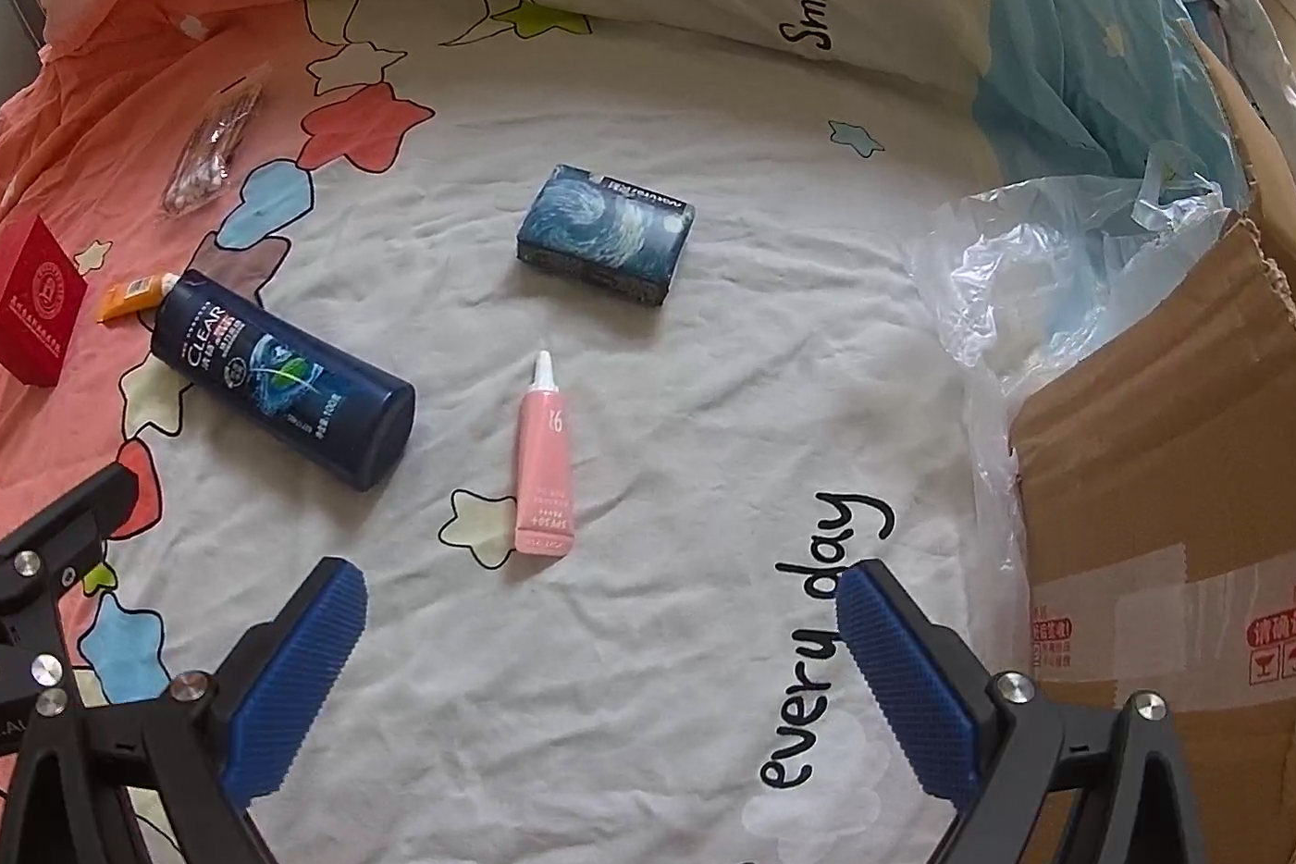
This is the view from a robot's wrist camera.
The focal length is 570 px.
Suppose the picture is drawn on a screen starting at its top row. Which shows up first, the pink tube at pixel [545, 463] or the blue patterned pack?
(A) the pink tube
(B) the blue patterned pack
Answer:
B
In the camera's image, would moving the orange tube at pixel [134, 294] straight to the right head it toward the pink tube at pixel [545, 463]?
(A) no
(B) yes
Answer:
B
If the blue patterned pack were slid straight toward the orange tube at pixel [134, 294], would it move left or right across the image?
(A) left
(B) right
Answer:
A
